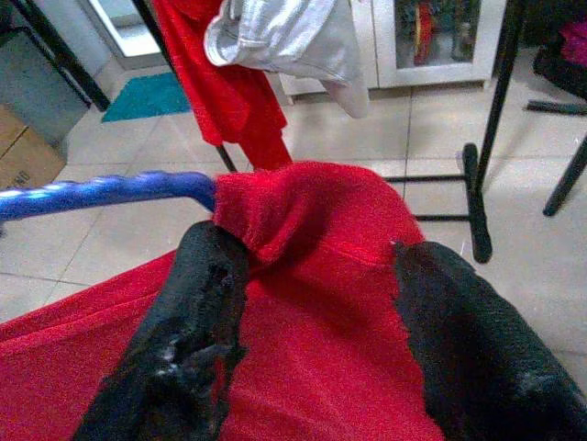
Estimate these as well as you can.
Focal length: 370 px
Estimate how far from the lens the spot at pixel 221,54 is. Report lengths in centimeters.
about 59.2 centimeters
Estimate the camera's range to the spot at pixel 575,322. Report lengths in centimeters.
about 73.4 centimeters
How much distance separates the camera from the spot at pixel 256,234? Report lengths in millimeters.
about 87 millimeters
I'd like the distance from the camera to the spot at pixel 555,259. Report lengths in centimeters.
about 80.5 centimeters
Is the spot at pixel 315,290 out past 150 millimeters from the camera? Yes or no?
no
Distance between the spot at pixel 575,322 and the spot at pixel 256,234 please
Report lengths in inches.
about 35.0 inches
